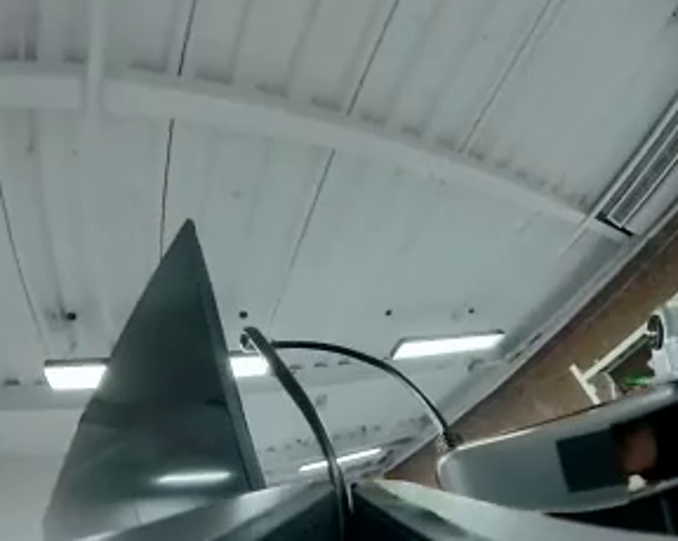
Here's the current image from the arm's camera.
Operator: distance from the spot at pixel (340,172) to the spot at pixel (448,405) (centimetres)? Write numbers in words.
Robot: Four hundred twenty-three centimetres
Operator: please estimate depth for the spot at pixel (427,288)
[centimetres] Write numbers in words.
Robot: Two hundred seventy-two centimetres
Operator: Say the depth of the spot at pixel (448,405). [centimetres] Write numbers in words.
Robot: Four hundred eighty-one centimetres
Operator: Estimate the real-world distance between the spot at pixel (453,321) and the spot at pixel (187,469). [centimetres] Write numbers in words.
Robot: Three hundred twenty-eight centimetres
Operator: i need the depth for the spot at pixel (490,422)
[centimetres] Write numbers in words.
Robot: Four hundred seventeen centimetres
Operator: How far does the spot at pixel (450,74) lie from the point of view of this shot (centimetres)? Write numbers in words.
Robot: One hundred fifty-six centimetres
